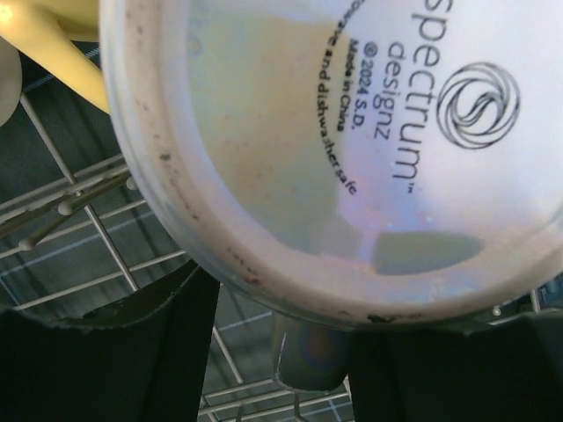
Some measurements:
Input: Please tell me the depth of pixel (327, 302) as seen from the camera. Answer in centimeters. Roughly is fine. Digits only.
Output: 6
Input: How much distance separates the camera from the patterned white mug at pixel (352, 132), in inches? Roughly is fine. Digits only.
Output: 2
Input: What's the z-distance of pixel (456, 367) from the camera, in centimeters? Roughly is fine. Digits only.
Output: 5
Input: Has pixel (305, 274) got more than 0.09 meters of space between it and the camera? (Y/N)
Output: N.
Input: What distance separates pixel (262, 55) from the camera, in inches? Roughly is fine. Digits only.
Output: 2
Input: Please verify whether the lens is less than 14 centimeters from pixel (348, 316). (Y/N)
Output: Y.
